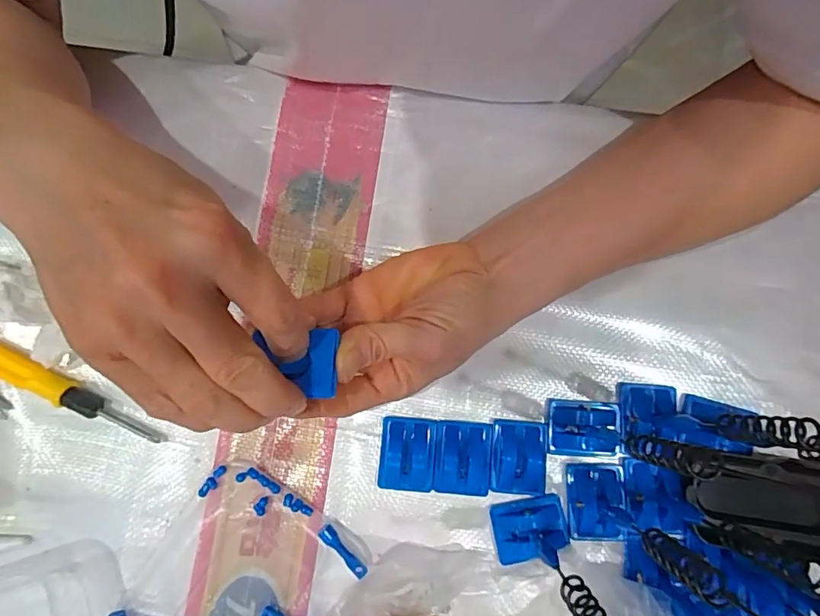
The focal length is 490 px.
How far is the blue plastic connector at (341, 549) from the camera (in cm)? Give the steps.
Opposite edges: (321, 527), (363, 576)
Real size ≈ 3.9 cm
Size in the image = sqrt((363 - 321)^2 + (576 - 527)^2) = 65 px
Depth = focal length * real size / size in the image = 490 * 3.9 / 65 = 29.4 cm
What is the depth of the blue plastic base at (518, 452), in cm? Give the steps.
Opposite edges: (518, 420), (518, 494)
Real size ≈ 4.6 cm
Size in the image = 494 - 420 = 74 px
Depth = focal length * real size / size in the image = 490 * 4.6 / 74 = 30.5 cm
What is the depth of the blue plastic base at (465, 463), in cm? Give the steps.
Opposite edges: (461, 421), (461, 495)
Real size ≈ 4.6 cm
Size in the image = 495 - 421 = 74 px
Depth = focal length * real size / size in the image = 490 * 4.6 / 74 = 30.5 cm
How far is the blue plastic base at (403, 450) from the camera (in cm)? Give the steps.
Opposite edges: (406, 417), (406, 491)
Real size ≈ 4.6 cm
Size in the image = 491 - 417 = 74 px
Depth = focal length * real size / size in the image = 490 * 4.6 / 74 = 30.5 cm
